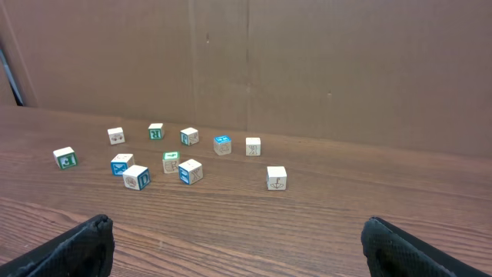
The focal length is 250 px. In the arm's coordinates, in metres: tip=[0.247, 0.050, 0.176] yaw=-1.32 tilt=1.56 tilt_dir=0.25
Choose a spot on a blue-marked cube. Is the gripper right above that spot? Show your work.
Blue-marked cube: pixel (124, 161)
Where the gripper would land: below the picture
Offset right in the picture ≈ -0.219 m
Offset up in the picture ≈ 0.320 m
Picture right, in the arm's axes = (cos(yaw), sin(yaw)) = (cos(-1.32), sin(-1.32)) = (0.248, -0.969)
Picture up, in the arm's axes = (-sin(yaw), cos(yaw)) = (0.969, 0.248)
Move = offset right × picture right + offset up × picture up = -0.219 × (0.248, -0.969) + 0.320 × (0.969, 0.248) = (0.256, 0.292) m
Goal = tip + move = (0.247, 0.050) + (0.256, 0.292) = (0.503, 0.342) m
Distance to move = √(0.256² + 0.292²) = 0.388 m
Lined up (within 0.02 m)? 0.388 ≥ 0.02, so no
